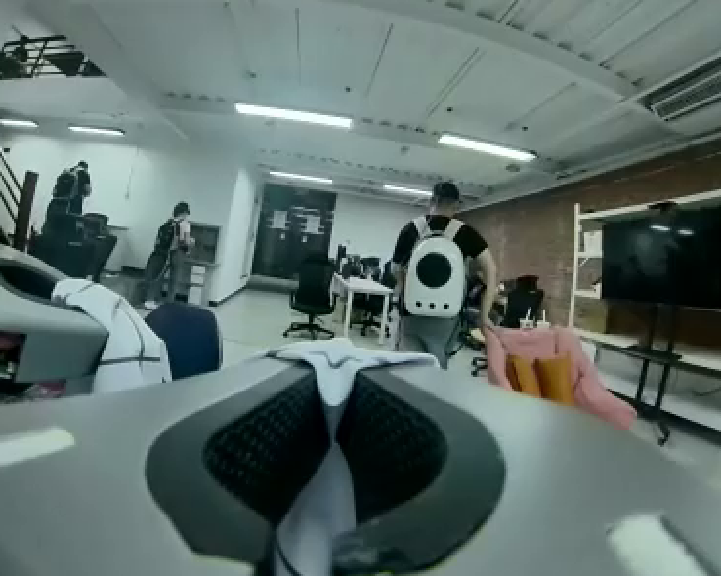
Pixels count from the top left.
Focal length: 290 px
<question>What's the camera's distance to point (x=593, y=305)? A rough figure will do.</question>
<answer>2.85 meters.</answer>
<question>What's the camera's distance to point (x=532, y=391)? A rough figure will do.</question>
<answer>1.39 meters.</answer>
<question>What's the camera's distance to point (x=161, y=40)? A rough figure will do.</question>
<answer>1.66 meters.</answer>
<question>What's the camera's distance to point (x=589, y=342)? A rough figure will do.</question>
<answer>2.83 meters.</answer>
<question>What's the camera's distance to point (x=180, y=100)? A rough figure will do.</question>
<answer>2.76 meters.</answer>
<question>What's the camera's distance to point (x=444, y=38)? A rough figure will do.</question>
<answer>1.63 meters.</answer>
